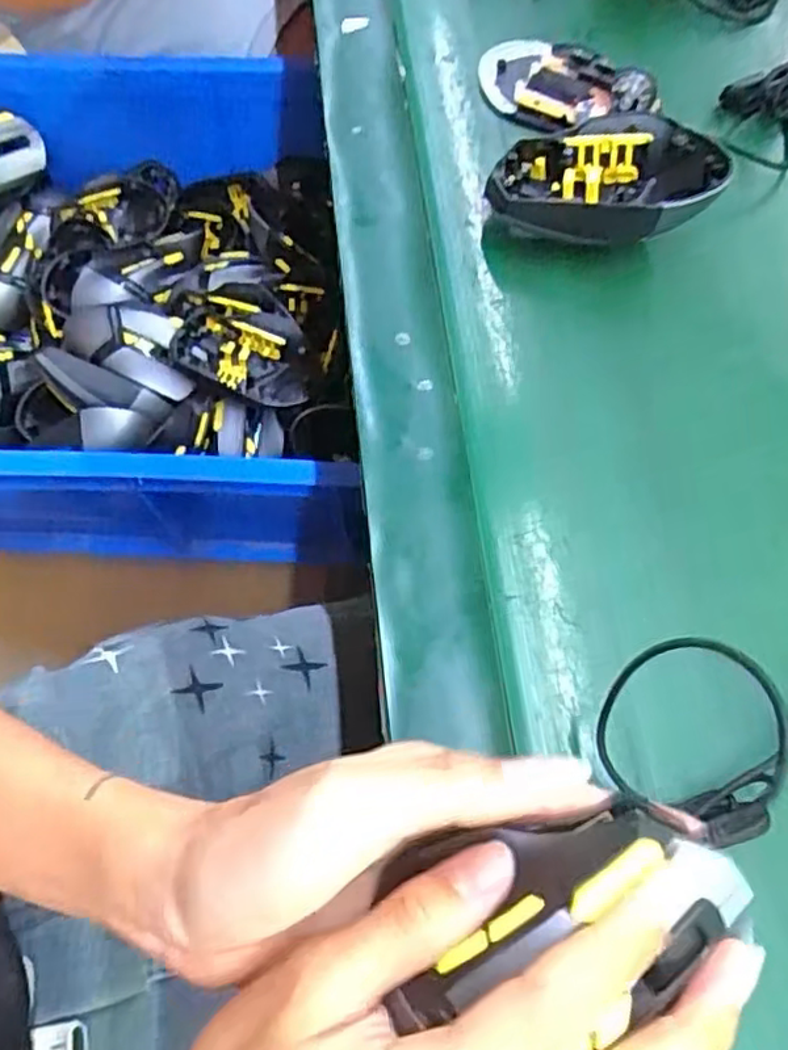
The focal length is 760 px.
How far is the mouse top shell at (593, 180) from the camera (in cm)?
40.8
